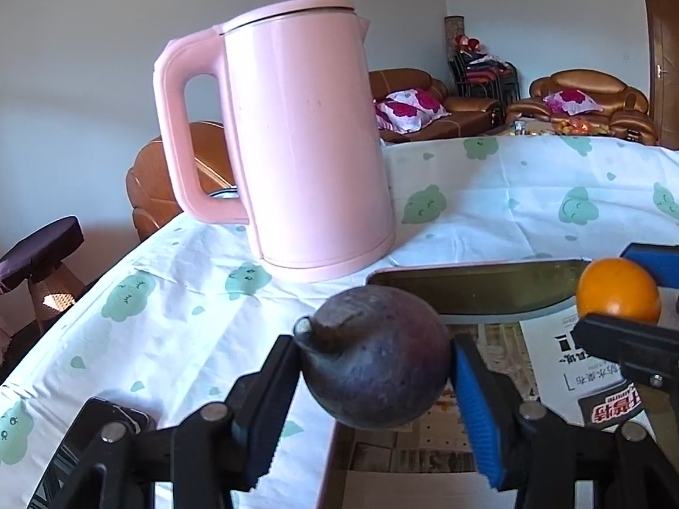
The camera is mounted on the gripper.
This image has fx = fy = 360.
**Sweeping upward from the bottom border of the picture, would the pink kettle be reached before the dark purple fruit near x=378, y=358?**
no

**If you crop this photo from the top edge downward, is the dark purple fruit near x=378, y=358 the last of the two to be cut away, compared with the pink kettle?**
yes

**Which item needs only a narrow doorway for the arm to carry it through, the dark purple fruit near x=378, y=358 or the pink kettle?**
the dark purple fruit

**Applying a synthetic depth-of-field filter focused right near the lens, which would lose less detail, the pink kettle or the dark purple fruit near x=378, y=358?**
the dark purple fruit

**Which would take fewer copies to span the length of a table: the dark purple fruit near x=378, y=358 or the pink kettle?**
the pink kettle

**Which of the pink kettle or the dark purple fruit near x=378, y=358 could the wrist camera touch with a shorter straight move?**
the dark purple fruit

